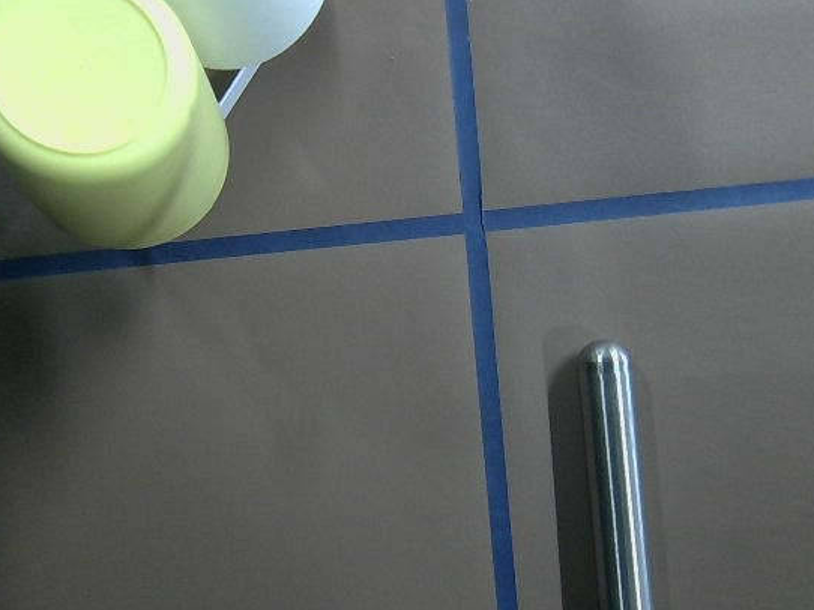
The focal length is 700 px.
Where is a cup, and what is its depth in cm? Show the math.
Location: (86, 81)
Endpoints: (5, 160), (192, 48)
Span in the image = √((192 - 5)² + (160 - 48)²) = 218 px
Real span ≈ 5.5 cm
Distance from the camera = focal length · real span / span in the image = 700 · 5.5 / 218 = 17.7 cm
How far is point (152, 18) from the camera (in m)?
0.177
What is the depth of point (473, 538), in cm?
33.4
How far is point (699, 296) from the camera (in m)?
0.323
